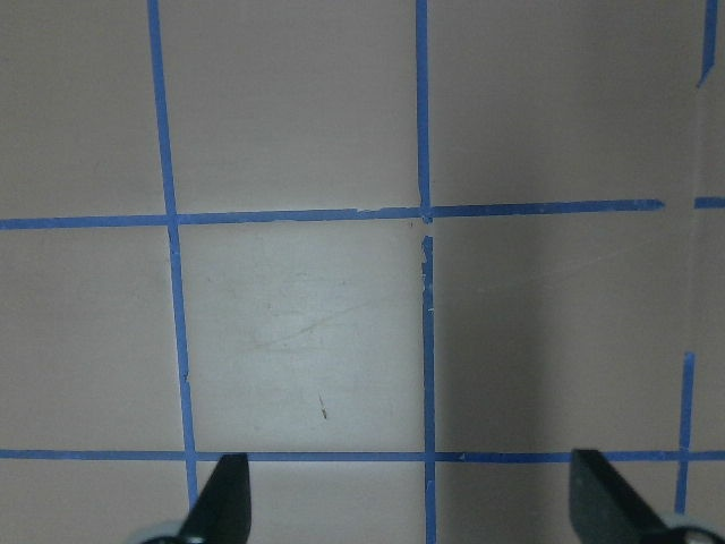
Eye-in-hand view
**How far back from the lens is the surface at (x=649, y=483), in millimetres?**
I'd estimate 505 millimetres.

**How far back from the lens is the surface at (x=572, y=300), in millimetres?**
I'd estimate 484 millimetres.

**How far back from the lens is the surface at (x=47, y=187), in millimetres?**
I'd estimate 502 millimetres.

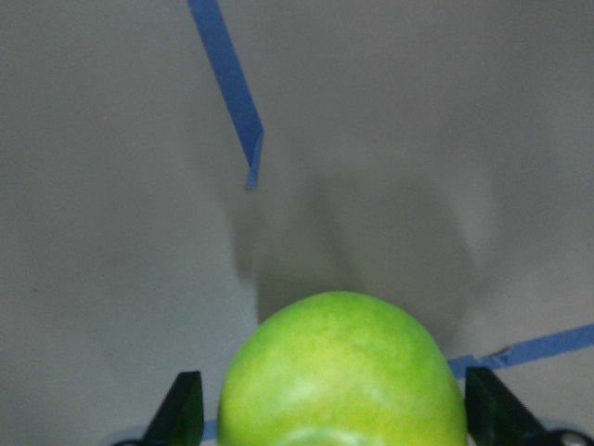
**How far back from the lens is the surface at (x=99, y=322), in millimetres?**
I'd estimate 188 millimetres.

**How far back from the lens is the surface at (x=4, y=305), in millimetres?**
I'd estimate 191 millimetres.

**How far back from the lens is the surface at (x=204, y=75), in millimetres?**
I'd estimate 155 millimetres.

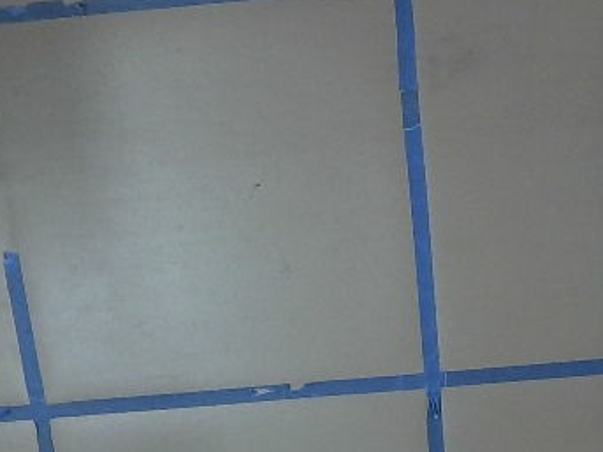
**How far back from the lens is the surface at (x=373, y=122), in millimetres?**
I'd estimate 468 millimetres.

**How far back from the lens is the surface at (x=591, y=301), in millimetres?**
I'd estimate 472 millimetres.

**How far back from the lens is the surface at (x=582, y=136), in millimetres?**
I'd estimate 454 millimetres.

